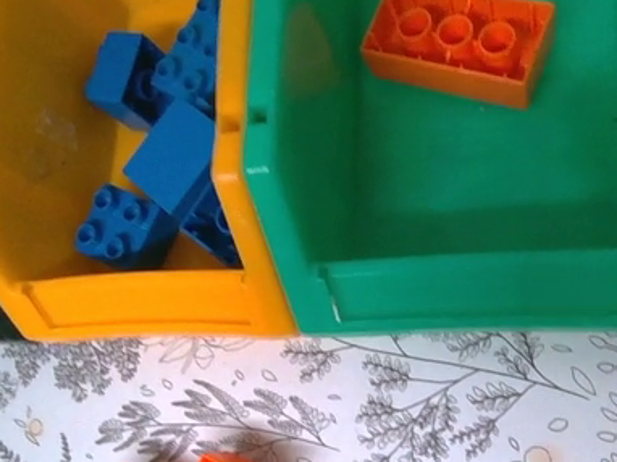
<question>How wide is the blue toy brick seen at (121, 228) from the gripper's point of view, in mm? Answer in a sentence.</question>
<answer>The physical width of the blue toy brick seen at (121, 228) comes out to 36 mm.</answer>
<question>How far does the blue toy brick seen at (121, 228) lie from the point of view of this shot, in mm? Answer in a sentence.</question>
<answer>Looking through the camera, the blue toy brick seen at (121, 228) is about 260 mm away.</answer>
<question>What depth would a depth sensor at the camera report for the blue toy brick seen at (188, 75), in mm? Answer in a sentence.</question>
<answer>The camera is separated from the blue toy brick seen at (188, 75) by 259 mm.</answer>
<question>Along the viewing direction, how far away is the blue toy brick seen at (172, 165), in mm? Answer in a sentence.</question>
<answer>The blue toy brick seen at (172, 165) lies at roughly 242 mm from the camera.</answer>
